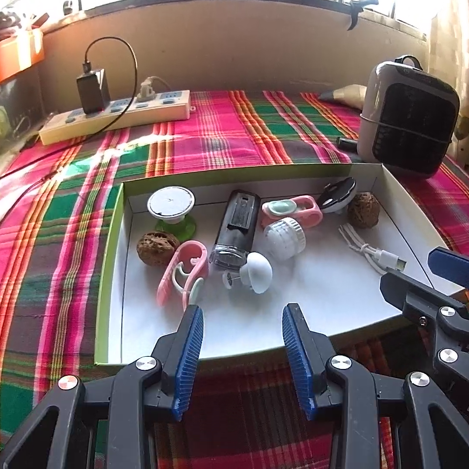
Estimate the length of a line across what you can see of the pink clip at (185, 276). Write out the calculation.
Physical size ~ 2.6 cm
Edge pixels: (166, 268), (202, 284)
Apparent size = sqrt((202 - 166)**2 + (284 - 268)**2) = 39 px
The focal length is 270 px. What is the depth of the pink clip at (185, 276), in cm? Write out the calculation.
Distance from the camera = focal length * physical size / apparent size = 270 * 2.6 / 39 = 18.0 cm
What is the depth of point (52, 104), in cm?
43.5
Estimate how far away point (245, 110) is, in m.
0.391
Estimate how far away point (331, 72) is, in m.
0.491
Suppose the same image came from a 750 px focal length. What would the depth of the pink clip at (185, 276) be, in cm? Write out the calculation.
Distance from the camera = focal length * physical size / apparent size = 750 * 2.6 / 39 = 50.0 cm
